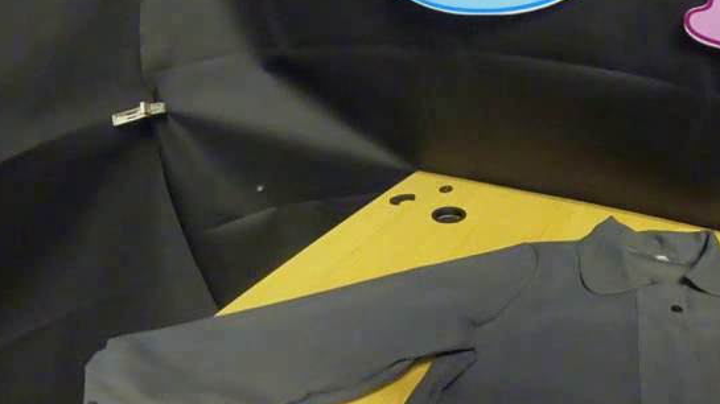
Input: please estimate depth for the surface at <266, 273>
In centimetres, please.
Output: 85.2 cm.
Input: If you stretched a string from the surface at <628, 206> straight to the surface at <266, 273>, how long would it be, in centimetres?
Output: 69.0 cm.
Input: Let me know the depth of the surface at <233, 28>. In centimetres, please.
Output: 73.7 cm.
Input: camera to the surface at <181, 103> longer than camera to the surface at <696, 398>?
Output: Yes.
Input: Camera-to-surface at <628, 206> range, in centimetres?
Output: 53.0 cm.
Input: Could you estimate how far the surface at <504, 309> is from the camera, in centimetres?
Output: 38.8 cm.
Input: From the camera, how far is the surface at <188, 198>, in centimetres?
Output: 80.2 cm.
